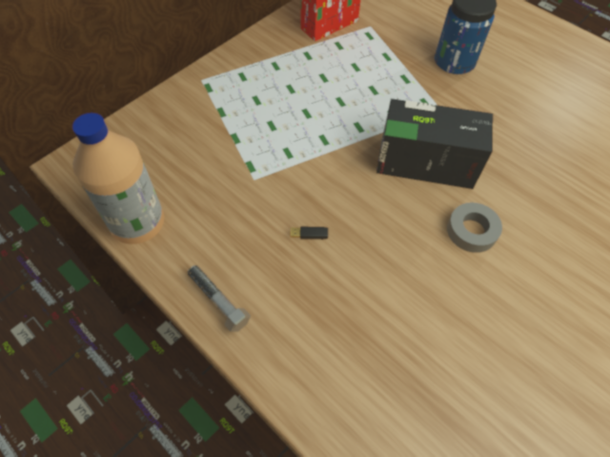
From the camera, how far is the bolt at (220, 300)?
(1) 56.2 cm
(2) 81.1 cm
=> (1)
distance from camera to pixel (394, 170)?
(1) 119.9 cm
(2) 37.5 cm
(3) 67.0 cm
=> (3)
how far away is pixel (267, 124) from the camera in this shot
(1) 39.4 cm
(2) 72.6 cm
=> (2)
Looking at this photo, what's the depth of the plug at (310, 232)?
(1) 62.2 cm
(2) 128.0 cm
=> (1)
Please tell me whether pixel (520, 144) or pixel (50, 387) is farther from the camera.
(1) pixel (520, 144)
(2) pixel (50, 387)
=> (2)
